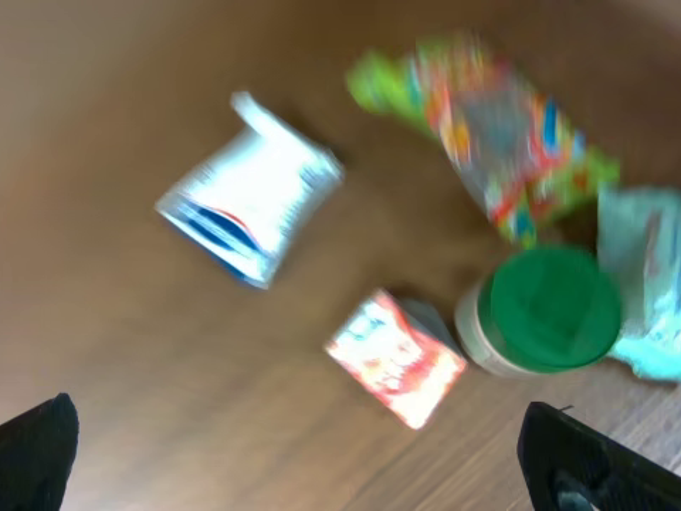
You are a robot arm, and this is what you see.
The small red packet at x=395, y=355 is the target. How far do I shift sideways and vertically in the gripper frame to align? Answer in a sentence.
You'd move 61 mm to the right and 112 mm down.
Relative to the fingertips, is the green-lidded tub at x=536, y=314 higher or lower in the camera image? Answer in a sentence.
The green-lidded tub at x=536, y=314 is higher in the camera image.
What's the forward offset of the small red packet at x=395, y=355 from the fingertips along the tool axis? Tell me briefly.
Something like 171 mm.
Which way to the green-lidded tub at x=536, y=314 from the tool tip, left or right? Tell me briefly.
Confirmed: right.
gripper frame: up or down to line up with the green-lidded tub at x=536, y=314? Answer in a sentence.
To aim directly at the green-lidded tub at x=536, y=314, the end effector must shift, in its own frame, down.
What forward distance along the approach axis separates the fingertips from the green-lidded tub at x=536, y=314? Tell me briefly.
About 134 mm along the axis.
